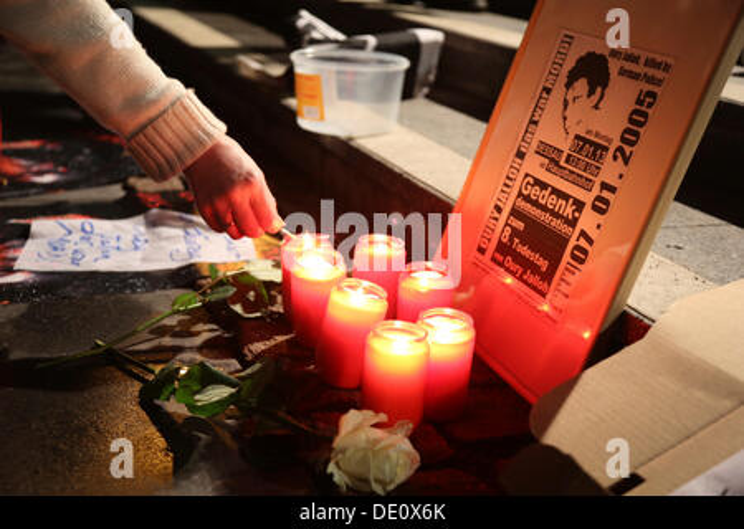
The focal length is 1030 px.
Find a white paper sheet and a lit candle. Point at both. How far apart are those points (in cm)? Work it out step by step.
White paper sheet: at (128, 243), depth ~ 133.9 cm
Lit candle: at (447, 361), depth ~ 97.8 cm
Difference across the image ~ 40.4 cm
Depth difference = 133.9 - 97.8 = 36.1 cm
Total distance = sqrt(difference across the image**2 + depth difference**2) = sqrt(40.4**2 + 36.1**2) = 54.2 cm
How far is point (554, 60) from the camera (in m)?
1.06
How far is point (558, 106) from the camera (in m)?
1.04
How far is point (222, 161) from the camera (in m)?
1.04
